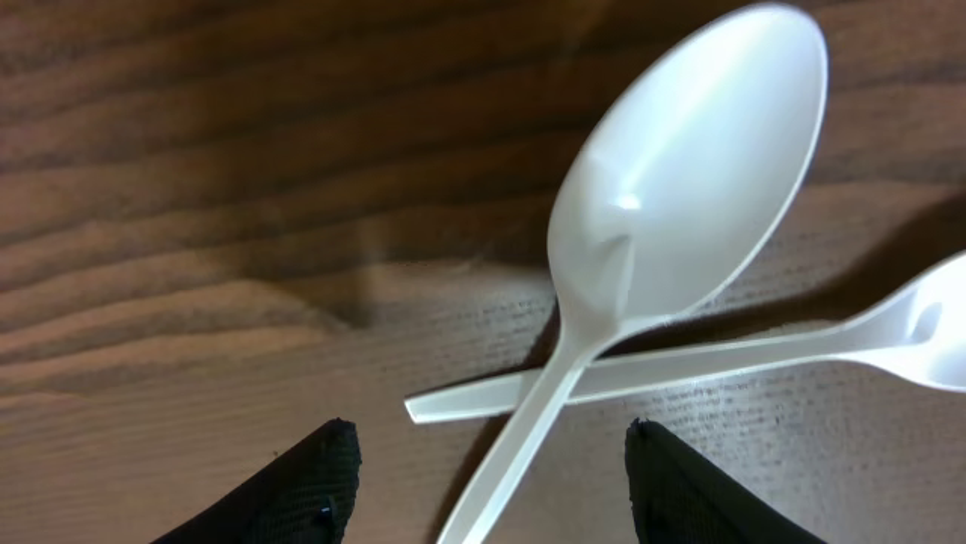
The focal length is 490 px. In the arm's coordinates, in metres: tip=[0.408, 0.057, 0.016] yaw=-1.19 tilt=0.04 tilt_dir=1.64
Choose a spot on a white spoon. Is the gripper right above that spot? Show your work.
White spoon: at (682, 180)
Where the gripper would land: (486, 365)
Offset right in the image: about 0.034 m
Offset up in the image: about 0.050 m
Image right, in the arm's axes = (cos(yaw), sin(yaw)) = (cos(-1.19), sin(-1.19)) = (0.372, -0.928)
Image up, in the arm's axes = (-sin(yaw), cos(yaw)) = (0.928, 0.372)
Move = offset right * image right + offset up * image up = 0.034 * (0.372, -0.928) + 0.050 * (0.928, 0.372) = (0.059, -0.013) m
New position = tip + move = (0.408, 0.057) + (0.059, -0.013) = (0.467, 0.044) m
Length of the move = sqrt(0.059^2 + (-0.013)^2) = 0.060 m
Lined up (within 0.02 m)? 0.060 >= 0.02, so no
